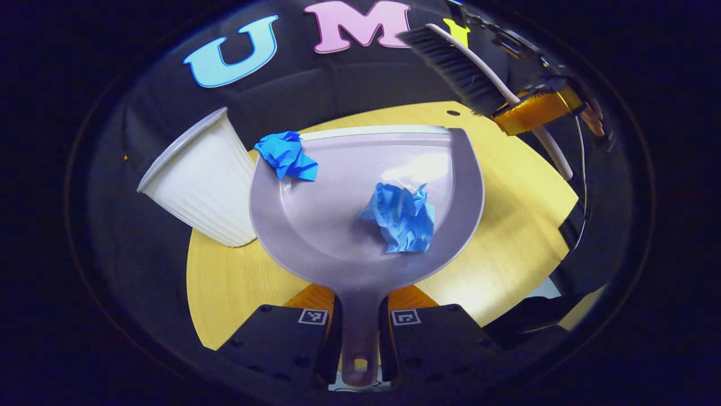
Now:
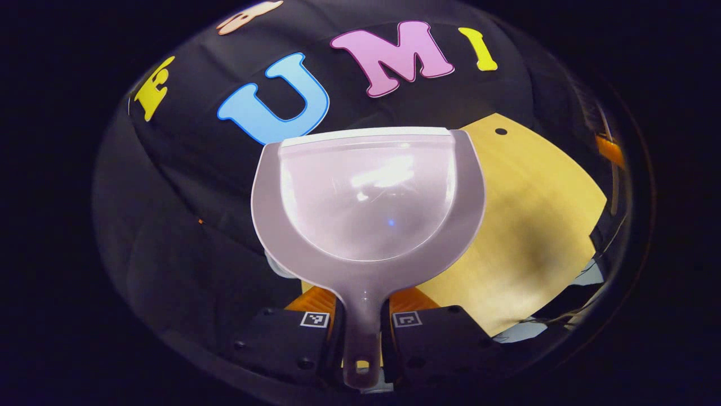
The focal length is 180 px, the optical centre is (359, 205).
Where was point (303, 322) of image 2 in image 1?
on the gripper
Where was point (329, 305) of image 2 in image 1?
on the gripper
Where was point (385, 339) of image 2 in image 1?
on the gripper
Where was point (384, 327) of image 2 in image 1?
on the gripper
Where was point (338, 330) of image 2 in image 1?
on the gripper
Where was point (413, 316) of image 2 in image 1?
on the gripper
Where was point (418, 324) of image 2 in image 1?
on the gripper
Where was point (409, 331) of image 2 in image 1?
on the gripper
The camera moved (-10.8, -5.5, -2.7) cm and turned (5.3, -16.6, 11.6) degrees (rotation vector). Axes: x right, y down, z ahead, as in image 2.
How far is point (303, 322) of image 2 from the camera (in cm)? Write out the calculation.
Same point in image 1: it moves with the camera, so can't triangulate
Depth by eye ≈ 6.4 cm
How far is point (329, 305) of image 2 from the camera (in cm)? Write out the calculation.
Same point in image 1: it moves with the camera, so can't triangulate
Depth by eye ≈ 9.1 cm
